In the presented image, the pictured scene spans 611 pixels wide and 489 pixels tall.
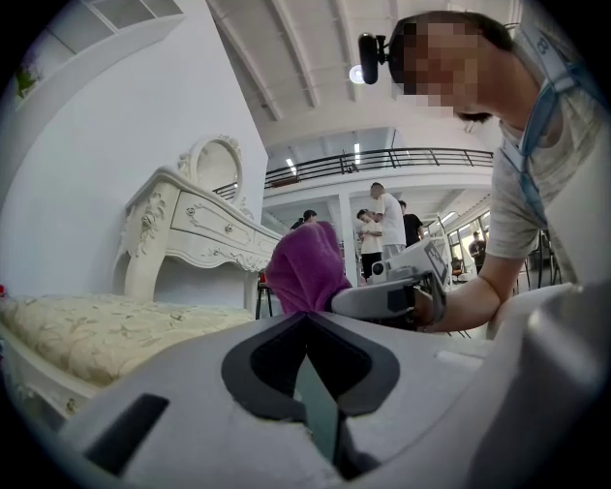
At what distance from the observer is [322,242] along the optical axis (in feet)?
0.373

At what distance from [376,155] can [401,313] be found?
15.393 feet

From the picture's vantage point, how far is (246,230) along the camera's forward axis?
0.653m

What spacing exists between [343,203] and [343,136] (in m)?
2.767

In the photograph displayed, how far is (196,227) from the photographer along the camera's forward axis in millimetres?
381

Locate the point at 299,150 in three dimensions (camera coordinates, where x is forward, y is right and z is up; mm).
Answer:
(4380, -195, 3158)

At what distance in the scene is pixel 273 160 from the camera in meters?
4.642

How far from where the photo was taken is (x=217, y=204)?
18.07 inches

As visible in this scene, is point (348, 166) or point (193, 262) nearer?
point (193, 262)

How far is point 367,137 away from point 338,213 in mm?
2859

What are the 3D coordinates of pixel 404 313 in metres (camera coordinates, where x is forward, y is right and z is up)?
(0.114, 0.092, -0.065)

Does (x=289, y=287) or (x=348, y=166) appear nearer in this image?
(x=289, y=287)

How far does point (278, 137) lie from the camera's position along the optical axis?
409.8 cm

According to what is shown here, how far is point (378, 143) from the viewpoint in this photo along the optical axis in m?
3.928

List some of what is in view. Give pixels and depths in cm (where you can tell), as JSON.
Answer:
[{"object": "cloth", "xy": [307, 270], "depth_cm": 10.4}, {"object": "cushion", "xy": [93, 330]}]

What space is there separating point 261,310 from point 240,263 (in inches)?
41.95

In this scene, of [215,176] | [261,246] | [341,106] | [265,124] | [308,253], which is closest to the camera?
[308,253]

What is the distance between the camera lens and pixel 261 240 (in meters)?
0.779
